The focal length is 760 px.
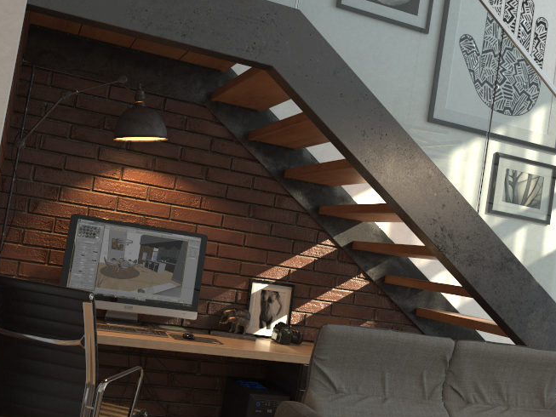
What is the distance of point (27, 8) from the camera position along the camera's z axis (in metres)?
2.93

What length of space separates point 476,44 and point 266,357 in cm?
184

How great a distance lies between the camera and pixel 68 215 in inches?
160

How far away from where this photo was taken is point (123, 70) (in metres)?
4.15

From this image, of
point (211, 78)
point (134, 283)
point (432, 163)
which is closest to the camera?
point (432, 163)

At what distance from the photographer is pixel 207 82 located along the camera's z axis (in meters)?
4.30

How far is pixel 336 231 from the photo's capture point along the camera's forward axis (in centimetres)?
455

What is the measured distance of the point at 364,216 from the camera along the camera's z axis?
4.13 metres

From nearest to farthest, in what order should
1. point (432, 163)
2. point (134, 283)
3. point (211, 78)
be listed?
point (432, 163) → point (134, 283) → point (211, 78)

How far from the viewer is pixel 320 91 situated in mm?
3235

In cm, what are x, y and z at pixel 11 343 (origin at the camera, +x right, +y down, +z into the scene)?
(-103, 53, 302)

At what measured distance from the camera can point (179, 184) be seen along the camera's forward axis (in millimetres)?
4256

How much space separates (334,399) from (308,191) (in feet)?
5.49

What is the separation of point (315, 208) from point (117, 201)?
115 centimetres

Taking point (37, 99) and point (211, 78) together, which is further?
point (211, 78)

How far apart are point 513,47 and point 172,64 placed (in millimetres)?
1840

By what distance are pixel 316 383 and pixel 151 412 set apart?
1.44 meters

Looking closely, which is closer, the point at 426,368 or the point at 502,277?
the point at 426,368

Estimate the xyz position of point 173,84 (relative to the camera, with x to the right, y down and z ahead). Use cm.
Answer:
(-58, -69, 424)

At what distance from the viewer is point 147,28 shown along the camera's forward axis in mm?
3002

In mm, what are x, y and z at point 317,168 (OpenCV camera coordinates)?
(206, -207, 3950)

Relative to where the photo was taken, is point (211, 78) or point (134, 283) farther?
point (211, 78)

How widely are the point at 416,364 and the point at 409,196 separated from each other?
0.75 metres
